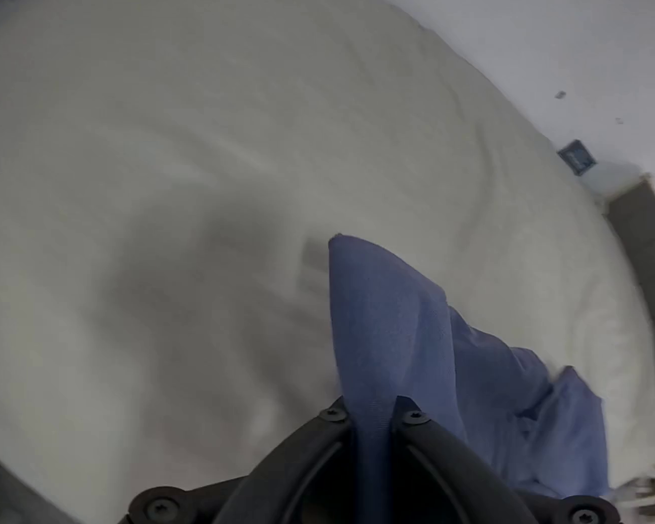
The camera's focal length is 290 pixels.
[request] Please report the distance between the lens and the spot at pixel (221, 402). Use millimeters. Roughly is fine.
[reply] In camera coordinates, the spot at pixel (221, 402) has a depth of 145 mm.
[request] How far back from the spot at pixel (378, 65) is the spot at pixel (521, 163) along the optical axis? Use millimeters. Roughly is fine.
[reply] Along the optical axis, the spot at pixel (521, 163) lies beyond the spot at pixel (378, 65) by 125 mm.
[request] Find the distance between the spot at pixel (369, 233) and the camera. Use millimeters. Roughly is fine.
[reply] The distance between the lens and the spot at pixel (369, 233) is 232 mm.
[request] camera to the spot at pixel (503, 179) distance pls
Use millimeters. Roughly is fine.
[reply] The distance from the camera to the spot at pixel (503, 179) is 401 mm.
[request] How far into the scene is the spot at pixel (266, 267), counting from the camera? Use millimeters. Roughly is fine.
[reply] The distance between the camera and the spot at pixel (266, 267) comes out to 187 mm.
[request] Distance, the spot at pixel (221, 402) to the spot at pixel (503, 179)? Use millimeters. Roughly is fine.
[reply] The distance of the spot at pixel (221, 402) from the spot at pixel (503, 179) is about 484 mm.
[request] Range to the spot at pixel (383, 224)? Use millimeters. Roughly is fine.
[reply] From where the picture was taken, the spot at pixel (383, 224) is about 242 mm away.
